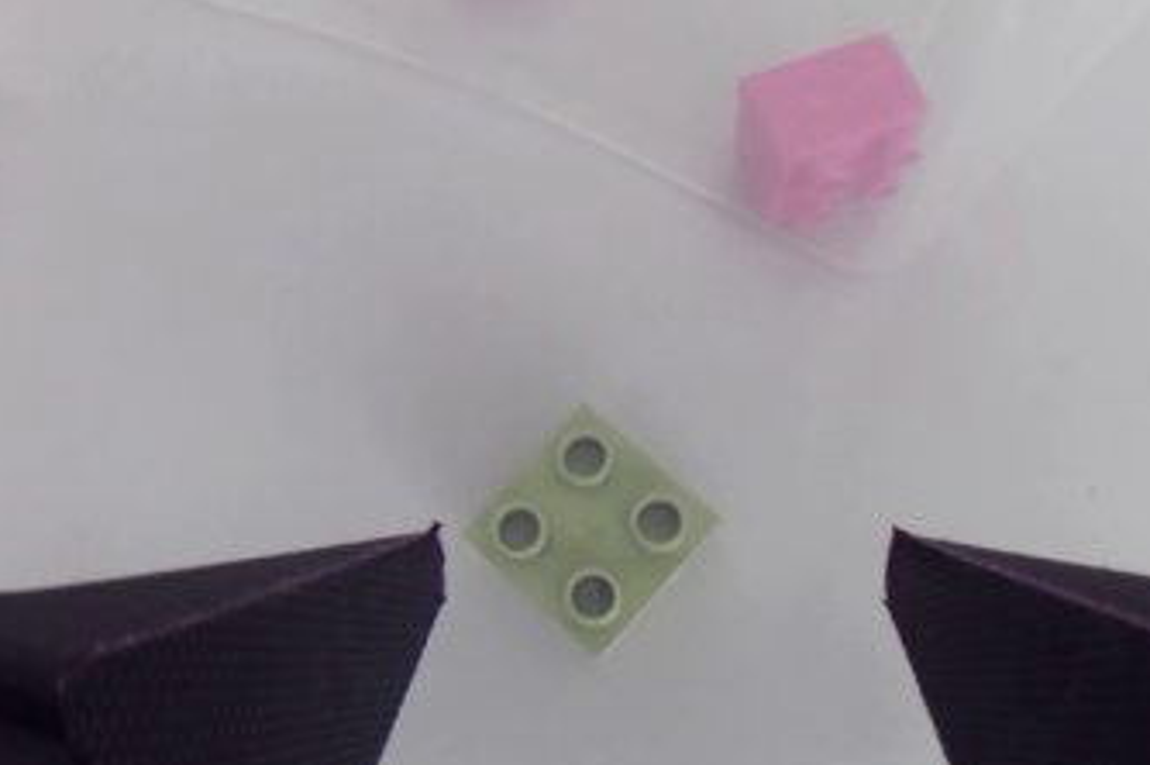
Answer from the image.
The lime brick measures 31 mm across.
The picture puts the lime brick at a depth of 125 mm.
